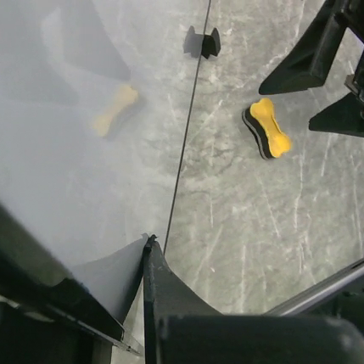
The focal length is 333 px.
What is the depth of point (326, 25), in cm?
27.0
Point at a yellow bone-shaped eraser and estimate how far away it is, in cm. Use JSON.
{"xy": [267, 127], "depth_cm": 41.5}
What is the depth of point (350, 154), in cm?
52.3
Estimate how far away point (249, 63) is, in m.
0.444
